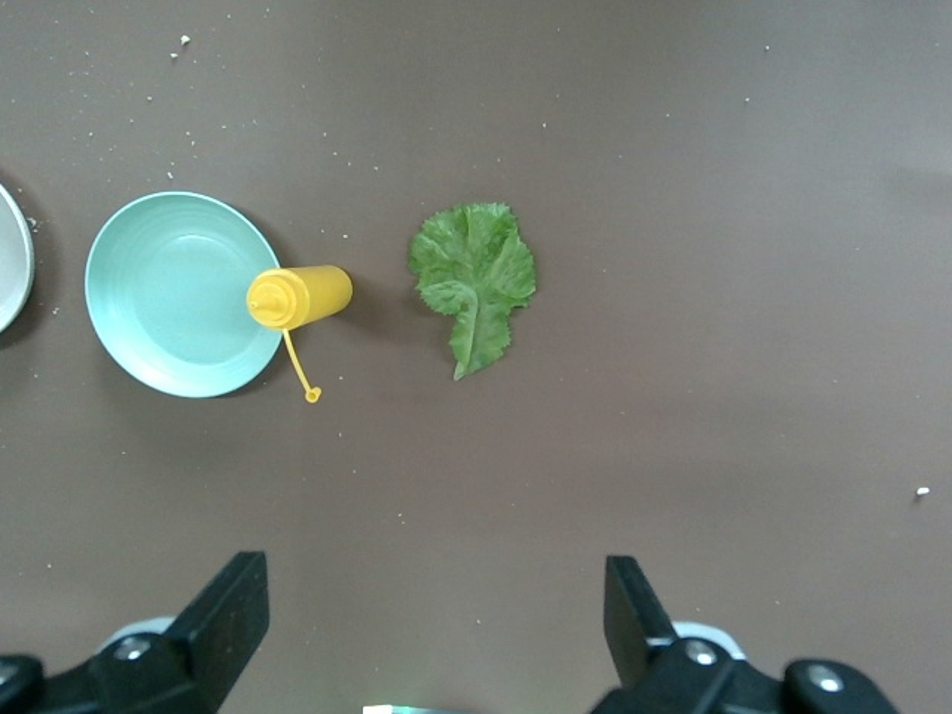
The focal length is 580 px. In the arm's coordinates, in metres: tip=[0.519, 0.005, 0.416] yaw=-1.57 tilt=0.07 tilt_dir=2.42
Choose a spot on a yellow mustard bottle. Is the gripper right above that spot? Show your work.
Yellow mustard bottle: at (298, 295)
Where the gripper would land: (483, 350)
Offset right in the picture ≈ -0.133 m
Offset up in the picture ≈ 0.063 m
Picture right, in the arm's axes = (cos(yaw), sin(yaw)) = (cos(-1.57), sin(-1.57)) = (0.001, -1.000)
Picture up, in the arm's axes = (-sin(yaw), cos(yaw)) = (1.000, 0.001)
Move = offset right × picture right + offset up × picture up = -0.133 × (0.001, -1.000) + 0.063 × (1.000, 0.001) = (0.063, 0.133) m
Target = tip + move = (0.519, 0.005) + (0.063, 0.133) = (0.582, 0.138) m
Distance to move = √(0.063² + 0.133²) = 0.147 m
Lined up (within 0.02 m)? 0.147 ≥ 0.02, so no
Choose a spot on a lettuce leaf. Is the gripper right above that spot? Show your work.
Lettuce leaf: at (475, 281)
Where the gripper would land: (483, 350)
Offset right in the picture ≈ -0.008 m
Offset up in the picture ≈ 0.067 m
Picture right, in the arm's axes = (cos(yaw), sin(yaw)) = (cos(-1.57), sin(-1.57)) = (0.001, -1.000)
Picture up, in the arm's axes = (-sin(yaw), cos(yaw)) = (1.000, 0.001)
Move = offset right × picture right + offset up × picture up = -0.008 × (0.001, -1.000) + 0.067 × (1.000, 0.001) = (0.067, 0.008) m
Target = tip + move = (0.519, 0.005) + (0.067, 0.008) = (0.586, 0.013) m
Distance to move = √(0.067² + 0.008²) = 0.067 m
Lined up (within 0.02 m)? 0.067 ≥ 0.02, so no
